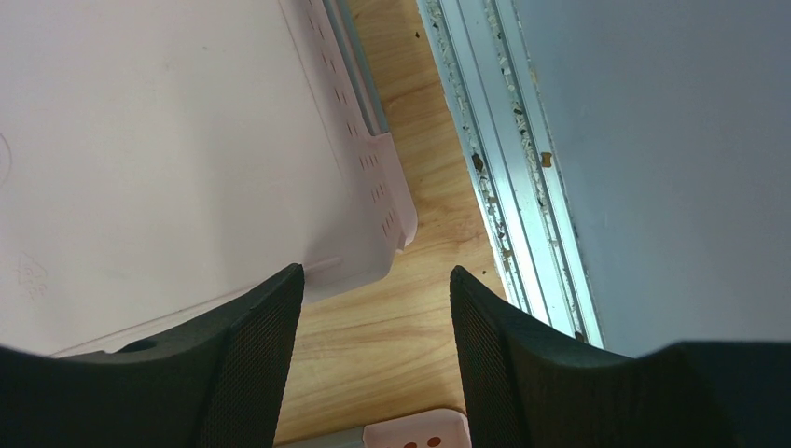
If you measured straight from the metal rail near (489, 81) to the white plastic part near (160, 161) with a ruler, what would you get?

195 millimetres

